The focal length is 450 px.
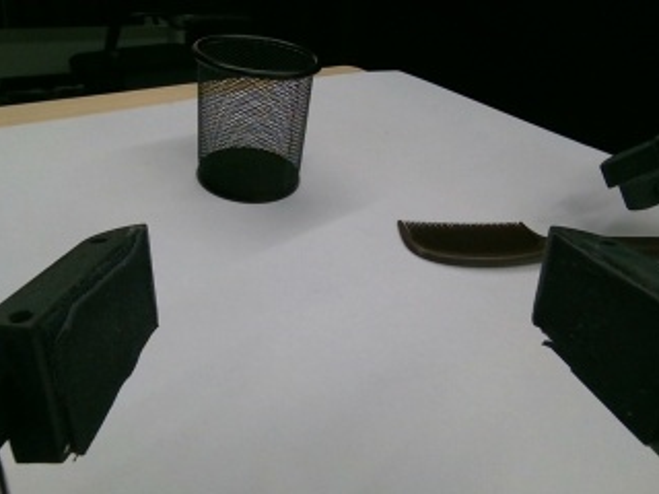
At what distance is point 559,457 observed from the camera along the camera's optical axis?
208 millimetres

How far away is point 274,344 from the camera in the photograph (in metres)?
0.23

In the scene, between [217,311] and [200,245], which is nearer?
[217,311]

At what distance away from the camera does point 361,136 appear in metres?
0.47

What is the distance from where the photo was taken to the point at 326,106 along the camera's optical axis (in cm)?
53.4

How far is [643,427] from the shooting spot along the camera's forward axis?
0.249 ft

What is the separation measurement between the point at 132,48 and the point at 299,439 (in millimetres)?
1395

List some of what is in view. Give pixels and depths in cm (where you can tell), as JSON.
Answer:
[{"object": "comb", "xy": [472, 241], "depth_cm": 33.5}, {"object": "mesh cup", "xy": [254, 114]}]

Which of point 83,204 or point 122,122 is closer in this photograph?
point 83,204

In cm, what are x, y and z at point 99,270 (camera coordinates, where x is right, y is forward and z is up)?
(-3.9, 7.4, -0.4)

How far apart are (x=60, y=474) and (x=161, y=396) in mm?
47

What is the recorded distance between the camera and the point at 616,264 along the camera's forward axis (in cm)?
8.3

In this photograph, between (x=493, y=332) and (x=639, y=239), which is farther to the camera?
(x=639, y=239)

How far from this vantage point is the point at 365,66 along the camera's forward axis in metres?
1.57

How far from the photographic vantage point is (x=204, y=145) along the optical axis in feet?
1.05

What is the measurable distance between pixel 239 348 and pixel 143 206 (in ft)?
0.47

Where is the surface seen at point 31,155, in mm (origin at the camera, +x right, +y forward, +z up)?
(-234, 340, 72)

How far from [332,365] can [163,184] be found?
0.20 metres
